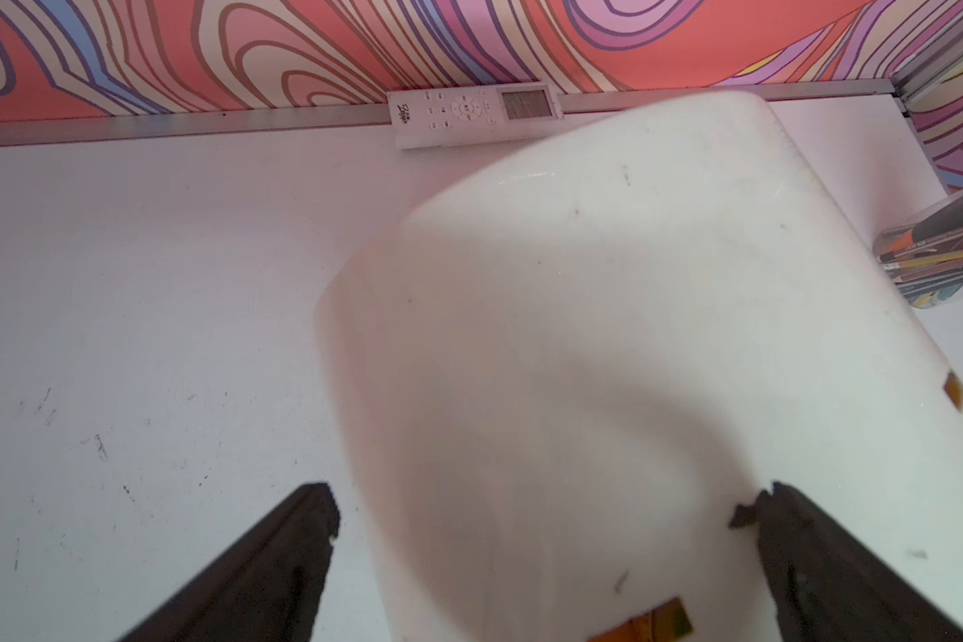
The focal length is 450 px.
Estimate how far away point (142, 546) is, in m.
0.263
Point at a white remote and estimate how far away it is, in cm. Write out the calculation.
Position in the image: (451, 116)
Edges: (392, 120), (560, 109)
Span in pixels = √((560 - 392)² + (120 - 109)²) = 168 px
Actual span ≈ 15.0 cm
Distance = focal length × actual span / span in pixels = 450 × 15.0 / 168 = 40.2 cm
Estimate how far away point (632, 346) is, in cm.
10.8
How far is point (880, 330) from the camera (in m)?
0.125
